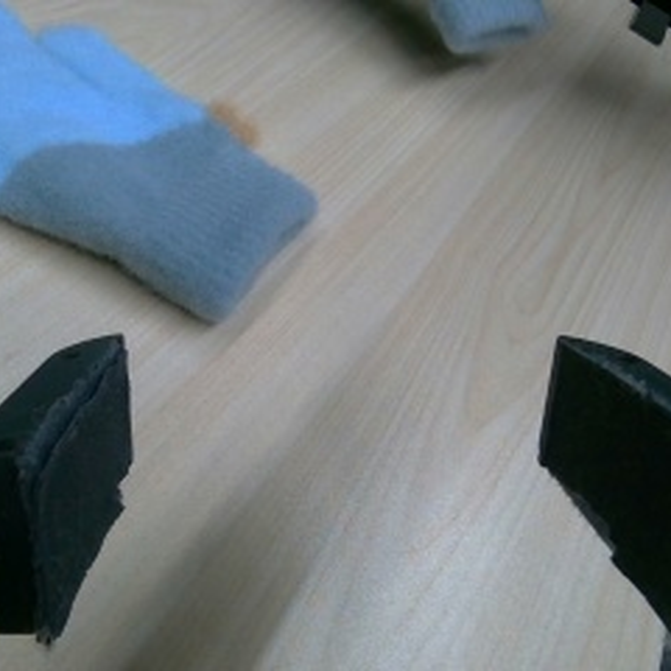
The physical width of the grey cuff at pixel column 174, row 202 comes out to 6.2 centimeters.
